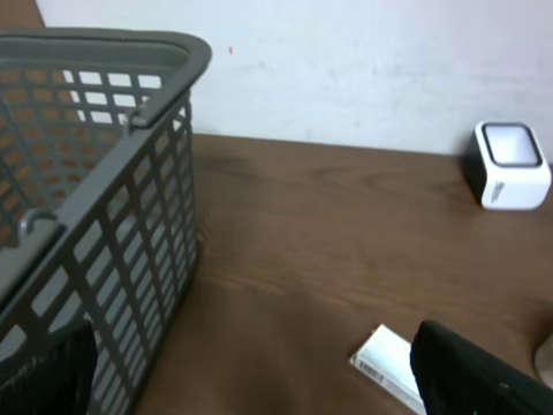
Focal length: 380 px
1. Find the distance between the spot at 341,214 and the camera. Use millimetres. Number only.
568
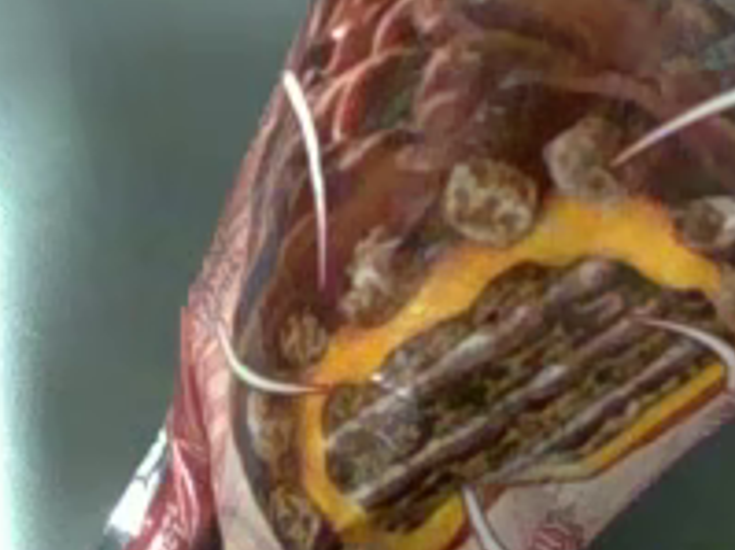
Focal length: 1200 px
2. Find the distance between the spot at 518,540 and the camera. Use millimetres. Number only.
71
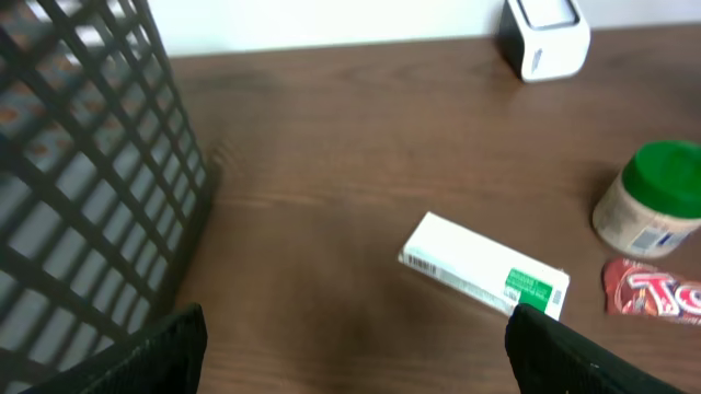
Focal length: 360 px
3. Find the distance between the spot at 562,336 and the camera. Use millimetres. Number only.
73
